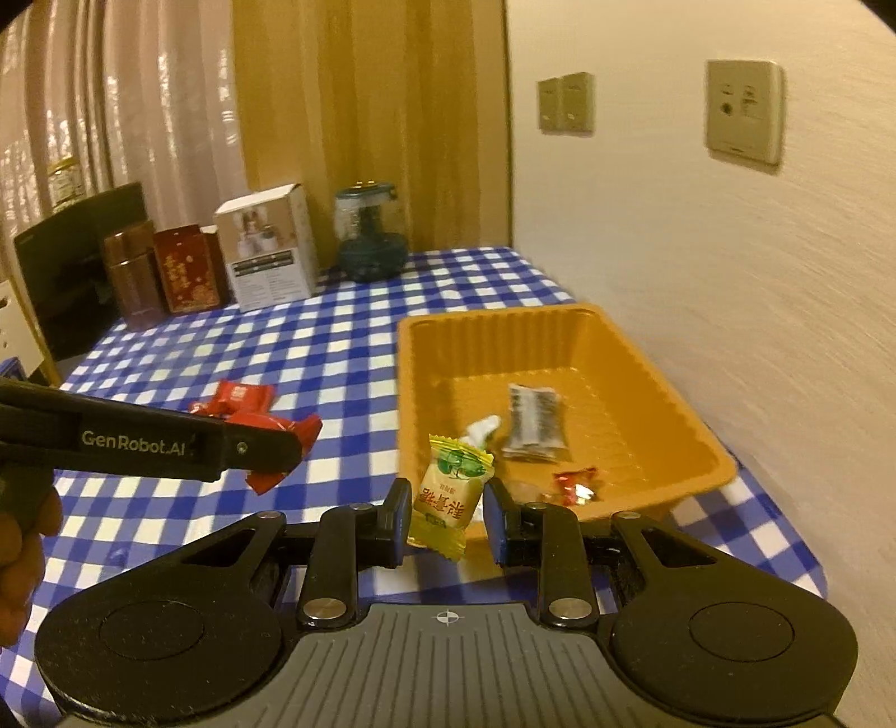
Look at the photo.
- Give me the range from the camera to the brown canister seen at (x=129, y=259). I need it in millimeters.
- Around 570 millimeters.
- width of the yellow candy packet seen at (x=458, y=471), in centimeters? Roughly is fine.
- Around 2 centimeters.
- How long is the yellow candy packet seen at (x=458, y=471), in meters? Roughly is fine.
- Around 0.04 meters.
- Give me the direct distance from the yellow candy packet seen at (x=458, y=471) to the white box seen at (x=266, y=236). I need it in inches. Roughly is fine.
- Around 23 inches.
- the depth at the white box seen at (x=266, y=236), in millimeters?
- Around 591 millimeters.
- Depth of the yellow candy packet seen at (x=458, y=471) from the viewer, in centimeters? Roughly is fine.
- Around 14 centimeters.
